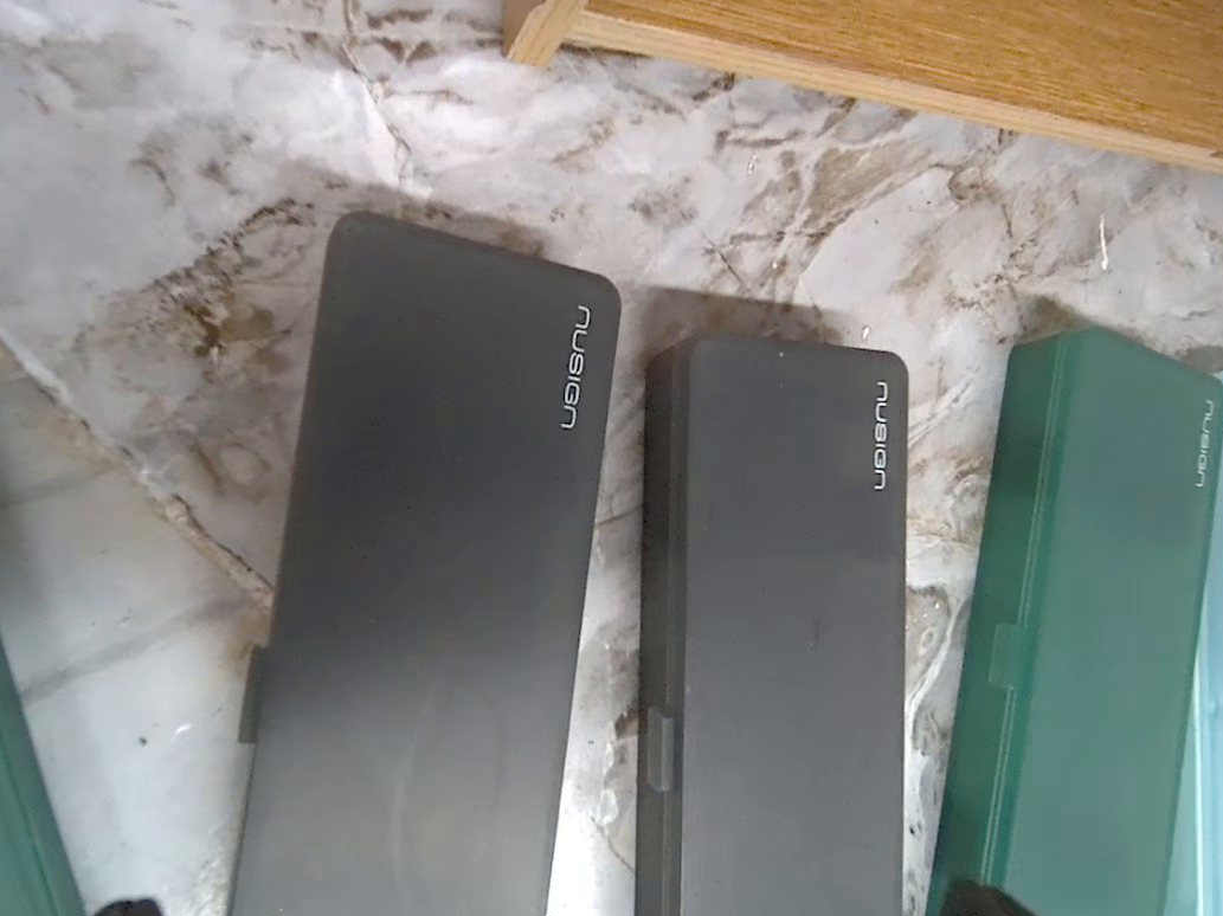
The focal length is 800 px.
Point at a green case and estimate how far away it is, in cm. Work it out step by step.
Pixel: (1101, 501)
Edge pixels: (966, 649), (1190, 680)
Span in pixels = √((1190 − 966)² + (680 − 649)²) = 226 px
Physical span ≈ 7.3 cm
Distance from the camera = focal length × physical span ÷ span in pixels = 800 × 7.3 ÷ 226 = 25.8 cm
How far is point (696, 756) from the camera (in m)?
0.194
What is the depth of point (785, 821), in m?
0.202
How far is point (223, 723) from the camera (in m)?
0.182
